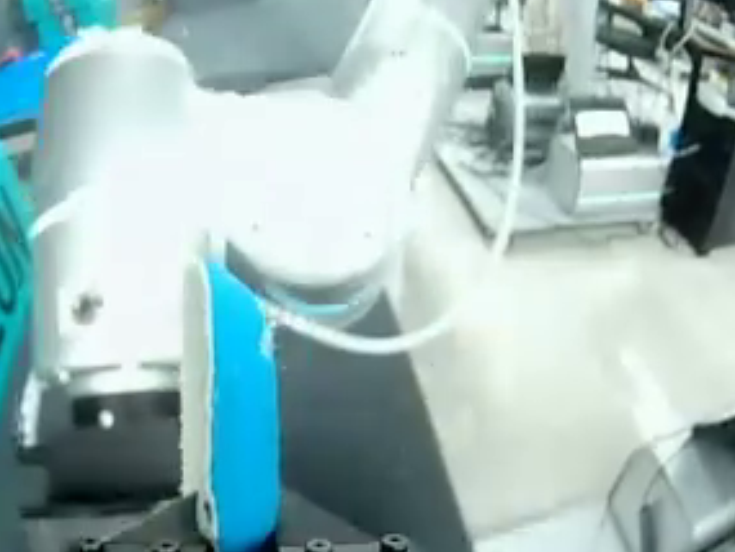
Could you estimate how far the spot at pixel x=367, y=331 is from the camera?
49.6 centimeters.
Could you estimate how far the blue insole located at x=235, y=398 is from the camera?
9.4 centimeters.
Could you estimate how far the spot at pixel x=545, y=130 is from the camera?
185.4 centimeters.
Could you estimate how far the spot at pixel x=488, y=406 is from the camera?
131.5 centimeters.
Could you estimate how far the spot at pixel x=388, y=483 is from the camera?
37.6 centimeters.
